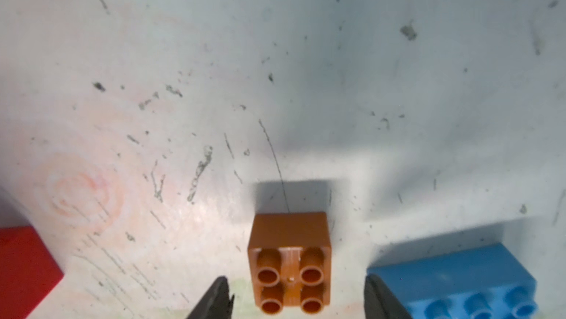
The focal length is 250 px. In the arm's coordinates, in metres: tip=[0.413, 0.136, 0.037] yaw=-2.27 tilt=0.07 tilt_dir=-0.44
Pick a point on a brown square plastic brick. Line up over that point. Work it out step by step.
Brown square plastic brick: at (289, 249)
Going straight down, the gripper lands at: (293, 280)
Error right in the picture ≈ -0.002 m
Error up in the picture ≈ 0.014 m
Picture right, in the arm's axes = (cos(yaw), sin(yaw)) = (cos(-2.27), sin(-2.27)) = (-0.644, -0.765)
Picture up, in the arm's axes = (-sin(yaw), cos(yaw)) = (0.765, -0.644)
Move = error right · picture right + error up · picture up = -0.002 · (-0.644, -0.765) + 0.014 · (0.765, -0.644) = (0.012, -0.007) m
New position = tip + move = (0.413, 0.136) + (0.012, -0.007) = (0.425, 0.129) m
Length of the move = √(0.012² + (-0.007)²) = 0.014 m
Already lined up (within 0.02 m)? 0.014 < 0.02, so yes
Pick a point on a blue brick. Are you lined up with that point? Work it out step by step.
Blue brick: at (464, 293)
Going straight down, the gripper lands at: (293, 280)
Error right in the picture ≈ 0.073 m
Error up in the picture ≈ -0.011 m
Picture right, in the arm's axes = (cos(yaw), sin(yaw)) = (cos(-2.27), sin(-2.27)) = (-0.644, -0.765)
Picture up, in the arm's axes = (-sin(yaw), cos(yaw)) = (0.765, -0.644)
Move = error right · picture right + error up · picture up = 0.073 · (-0.644, -0.765) + (-0.011) · (0.765, -0.644) = (-0.055, -0.049) m
New position = tip + move = (0.413, 0.136) + (-0.055, -0.049) = (0.358, 0.087) m
Length of the move = √((-0.055)² + (-0.049)²) = 0.074 m
Lined up (within 0.02 m)? 0.074 ≥ 0.02, so no
